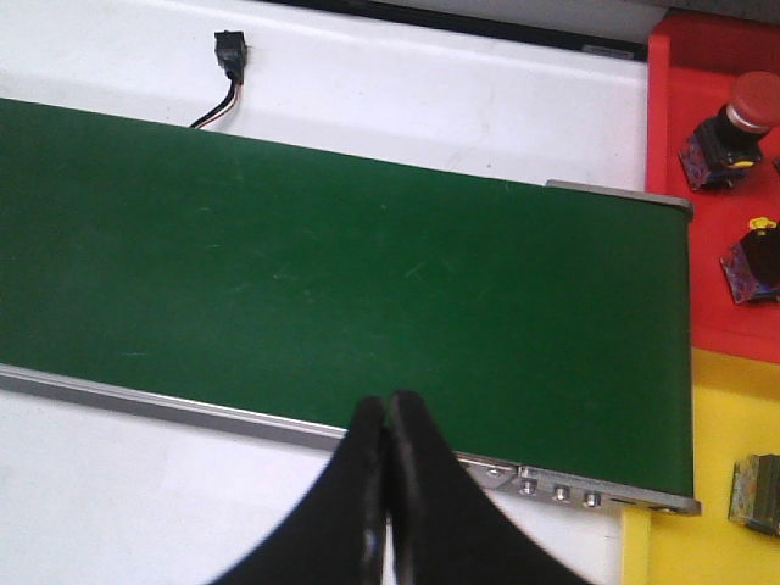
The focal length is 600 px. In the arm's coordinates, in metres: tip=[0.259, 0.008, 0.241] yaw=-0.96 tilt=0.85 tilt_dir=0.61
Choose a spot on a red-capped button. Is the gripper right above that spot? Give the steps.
Red-capped button: pixel (757, 88)
Going straight down, the gripper lands at: (402, 530)
Error right in the image: about 0.207 m
Error up in the image: about 0.226 m
Image right, in the arm's axes = (cos(yaw), sin(yaw)) = (cos(-0.96), sin(-0.96)) = (0.574, -0.819)
Image up, in the arm's axes = (-sin(yaw), cos(yaw)) = (0.819, 0.574)
Move = error right * image right + error up * image up = 0.207 * (0.574, -0.819) + 0.226 * (0.819, 0.574) = (0.304, -0.040) m
Goal = tip + move = (0.259, 0.008) + (0.304, -0.040) = (0.563, -0.032) m
Distance to move = sqrt(0.304^2 + (-0.040)^2) = 0.307 m
Lined up (within 0.02 m)? 0.307 >= 0.02, so no
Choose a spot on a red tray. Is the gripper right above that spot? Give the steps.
Red tray: pixel (700, 51)
Going straight down, the gripper lands at: (402, 530)
Error right in the image: about 0.223 m
Error up in the image: about 0.318 m
Image right, in the arm's axes = (cos(yaw), sin(yaw)) = (cos(-0.96), sin(-0.96)) = (0.574, -0.819)
Image up, in the arm's axes = (-sin(yaw), cos(yaw)) = (0.819, 0.574)
Move = error right * image right + error up * image up = 0.223 * (0.574, -0.819) + 0.318 * (0.819, 0.574) = (0.388, 0.000) m
Goal = tip + move = (0.259, 0.008) + (0.388, 0.000) = (0.647, 0.008) m
Distance to move = sqrt(0.388^2 + 0.000^2) = 0.388 m
Lined up (within 0.02 m)? 0.388 >= 0.02, so no
